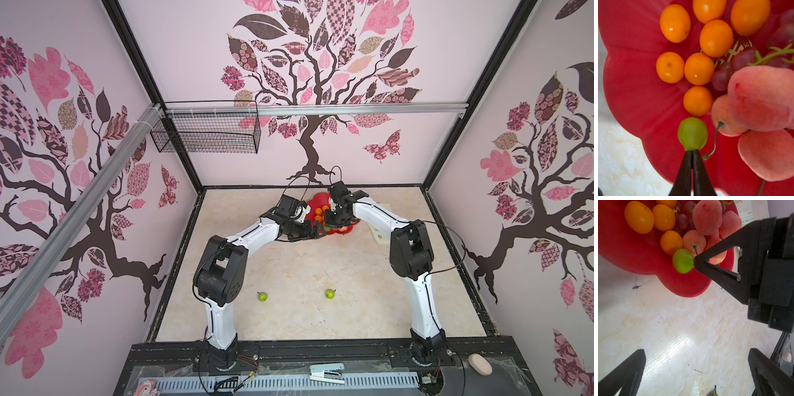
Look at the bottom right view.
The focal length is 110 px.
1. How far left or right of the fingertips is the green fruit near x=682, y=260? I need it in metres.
Left by 0.015 metres.
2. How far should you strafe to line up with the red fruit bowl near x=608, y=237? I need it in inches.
Left by 3.2 inches.
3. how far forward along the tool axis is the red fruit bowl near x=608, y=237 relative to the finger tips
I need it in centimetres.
5.3 centimetres.
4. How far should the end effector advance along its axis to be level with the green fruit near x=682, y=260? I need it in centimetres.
7.8 centimetres.
